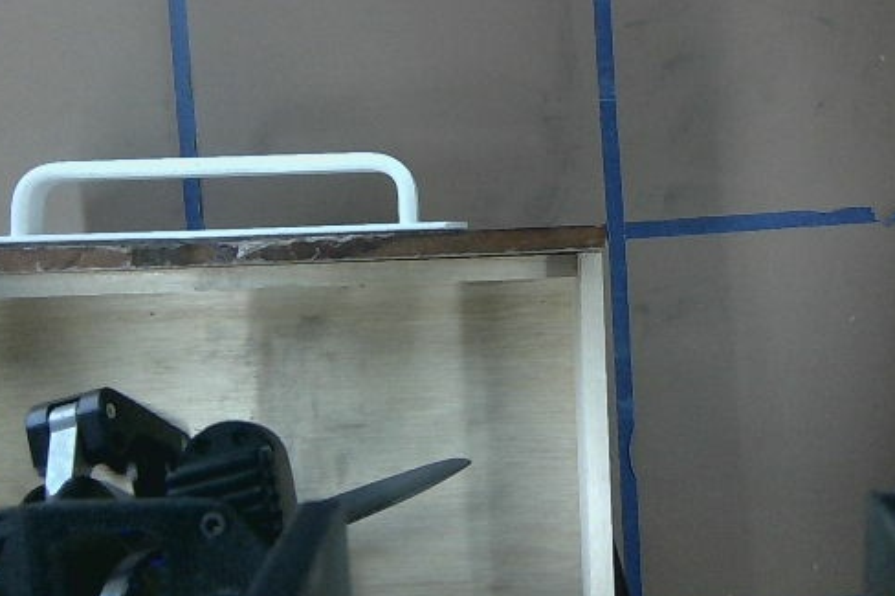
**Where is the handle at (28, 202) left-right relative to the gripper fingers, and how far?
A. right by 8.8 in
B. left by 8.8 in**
B.

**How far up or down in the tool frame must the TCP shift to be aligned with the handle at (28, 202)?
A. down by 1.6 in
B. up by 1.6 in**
B.

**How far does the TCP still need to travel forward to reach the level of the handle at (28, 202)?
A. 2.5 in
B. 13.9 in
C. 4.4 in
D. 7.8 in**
D.

